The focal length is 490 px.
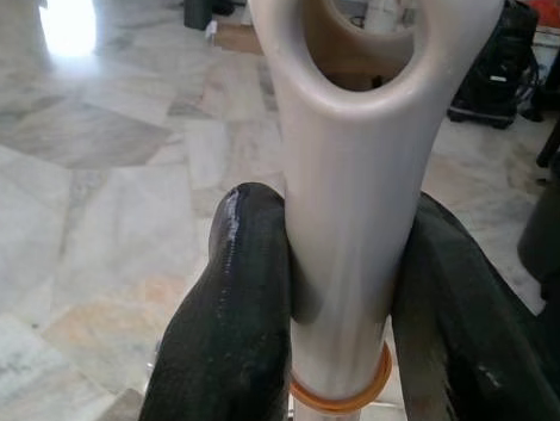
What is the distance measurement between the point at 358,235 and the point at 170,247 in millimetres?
1143

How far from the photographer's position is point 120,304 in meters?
1.048

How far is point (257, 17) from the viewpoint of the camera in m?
0.060

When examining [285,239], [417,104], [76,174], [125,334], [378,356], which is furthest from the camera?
[76,174]

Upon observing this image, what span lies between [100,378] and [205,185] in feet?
1.927

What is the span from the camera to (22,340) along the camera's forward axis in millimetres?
972

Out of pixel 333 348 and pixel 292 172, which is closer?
pixel 292 172

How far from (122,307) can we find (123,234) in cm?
21.3

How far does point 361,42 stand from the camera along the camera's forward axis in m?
0.068

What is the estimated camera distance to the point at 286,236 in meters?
0.081

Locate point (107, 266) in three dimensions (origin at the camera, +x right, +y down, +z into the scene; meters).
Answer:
(-0.388, 0.125, 1.119)

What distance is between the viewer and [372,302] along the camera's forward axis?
0.085 metres

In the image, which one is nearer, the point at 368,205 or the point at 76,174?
the point at 368,205

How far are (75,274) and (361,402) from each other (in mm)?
1092

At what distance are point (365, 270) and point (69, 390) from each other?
0.974m

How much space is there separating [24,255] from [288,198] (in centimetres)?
119.7

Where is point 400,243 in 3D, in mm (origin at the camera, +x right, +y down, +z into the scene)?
(20, 5, 78)

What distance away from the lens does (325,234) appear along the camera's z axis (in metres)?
0.074

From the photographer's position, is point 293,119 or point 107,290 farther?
point 107,290

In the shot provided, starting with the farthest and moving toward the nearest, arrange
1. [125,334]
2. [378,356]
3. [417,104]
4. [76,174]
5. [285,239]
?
[76,174]
[125,334]
[378,356]
[285,239]
[417,104]

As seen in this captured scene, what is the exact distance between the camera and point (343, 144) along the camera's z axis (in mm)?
62

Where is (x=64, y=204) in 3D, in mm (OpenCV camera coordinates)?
(-543, -16, 1252)

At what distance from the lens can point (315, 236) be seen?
0.075 metres
